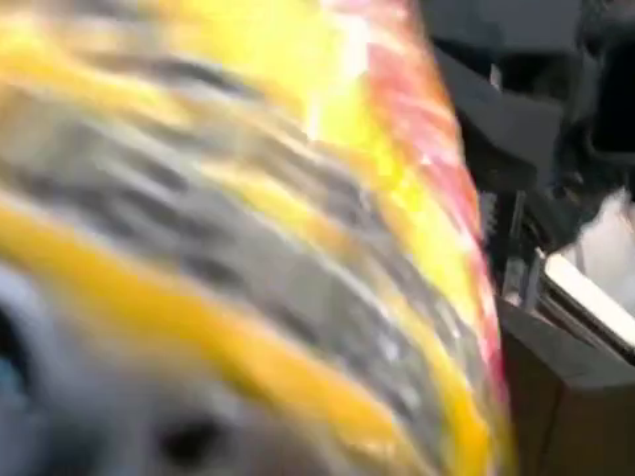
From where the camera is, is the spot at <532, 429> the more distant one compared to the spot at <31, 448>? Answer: Yep
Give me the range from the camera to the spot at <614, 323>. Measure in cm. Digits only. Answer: 77.4
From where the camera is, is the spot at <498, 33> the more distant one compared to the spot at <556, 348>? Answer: Yep
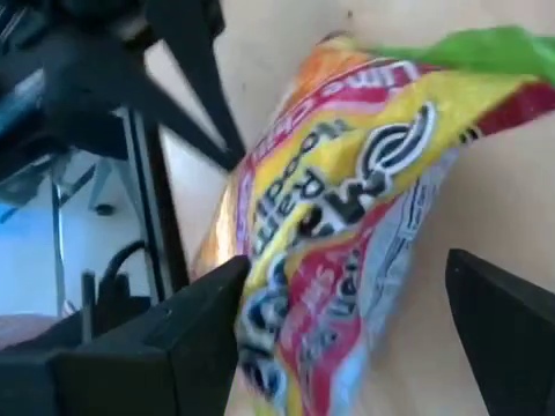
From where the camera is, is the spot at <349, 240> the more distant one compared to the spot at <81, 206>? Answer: Nope
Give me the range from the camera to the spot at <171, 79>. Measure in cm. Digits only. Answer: 26.8
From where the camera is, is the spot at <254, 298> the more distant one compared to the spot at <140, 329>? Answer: Yep
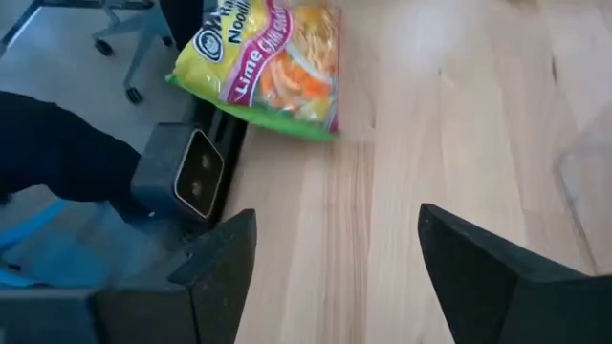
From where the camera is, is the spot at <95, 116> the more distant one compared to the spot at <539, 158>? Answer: Yep
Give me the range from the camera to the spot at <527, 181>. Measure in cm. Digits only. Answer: 20.1
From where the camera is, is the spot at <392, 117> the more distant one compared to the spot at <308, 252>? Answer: Yep
